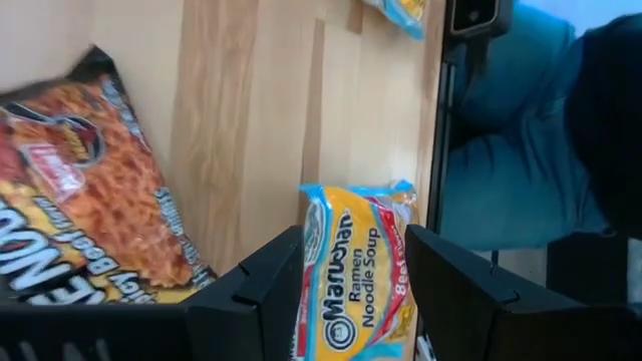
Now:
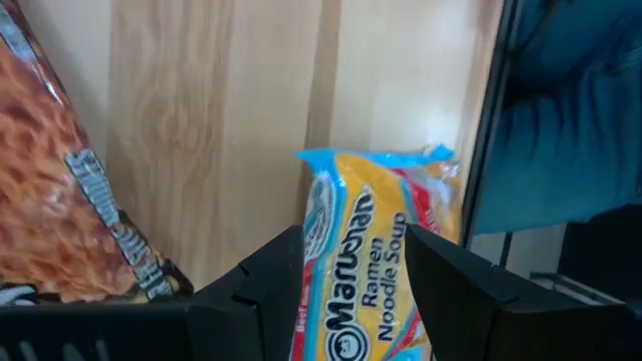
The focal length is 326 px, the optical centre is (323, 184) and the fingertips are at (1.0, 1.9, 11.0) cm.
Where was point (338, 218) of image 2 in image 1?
[328, 232]
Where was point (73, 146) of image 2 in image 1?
[158, 185]
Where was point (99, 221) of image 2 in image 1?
[172, 233]
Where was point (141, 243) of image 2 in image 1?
[195, 250]
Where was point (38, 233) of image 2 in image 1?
[140, 239]
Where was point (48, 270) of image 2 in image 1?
[145, 263]
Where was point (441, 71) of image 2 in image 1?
[398, 126]
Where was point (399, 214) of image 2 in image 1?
[372, 229]
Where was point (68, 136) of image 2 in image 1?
[155, 179]
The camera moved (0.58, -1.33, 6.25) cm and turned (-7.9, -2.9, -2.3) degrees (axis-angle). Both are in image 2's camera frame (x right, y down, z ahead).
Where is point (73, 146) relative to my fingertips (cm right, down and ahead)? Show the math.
Same point in image 1: (158, 185)
Lens distortion: small
Without the rotation = (158, 185) rotated by (7.9, 2.9, 2.3) degrees = (178, 134)
Disparity in x = 178 - 73 = 105 px
Pixels from centre = 178 - 323 = -145 px
Depth = (focal length * move right - pixels from centre * move ahead) / disparity = (326 * 0.58 - (-145) * 6.25) / 105 = (189.08 - (-906.25)) / 105 = 1095.33 / 105 = 10.4 cm
Right of the camera = (x - centre x) * depth / focal length = (73 - 323) * 10.4 / 326 = -8.0 cm
Down from the camera = (y - centre y) * depth / focal length = (146 - 184) * 10.4 / 326 = -1.2 cm
From the fingertips = (right, down, depth) - fingertips = (-8.0, -1.2, 10.4) - (1.0, 1.9, 11.0) = (-9.0, -3.1, -0.6) cm
If I closed now, would that point be between the fingertips? no
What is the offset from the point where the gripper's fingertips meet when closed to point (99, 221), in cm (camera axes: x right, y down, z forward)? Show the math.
Same point in image 1: (172, 233)
Lens distortion: small
Without the rotation = (172, 233) rotated by (7.9, 2.9, 2.3) degrees = (192, 182)
Disparity in x = 192 - 99 = 93 px
Pixels from centre = 192 - 323 = -131 px
Depth = (focal length * move right - pixels from centre * move ahead) / disparity = (326 * 0.58 - (-131) * 6.25) / 93 = (189.08 - (-818.75)) / 93 = 1007.83 / 93 = 10.8 cm
Right of the camera = (x - centre x) * depth / focal length = (99 - 323) * 10.8 / 326 = -7.4 cm
Down from the camera = (y - centre y) * depth / focal length = (221 - 184) * 10.8 / 326 = 1.2 cm
From the fingertips = (right, down, depth) - fingertips = (-7.4, 1.2, 10.8) - (1.0, 1.9, 11.0) = (-8.4, -0.7, -0.2) cm
If I closed now, would that point be between the fingertips? no
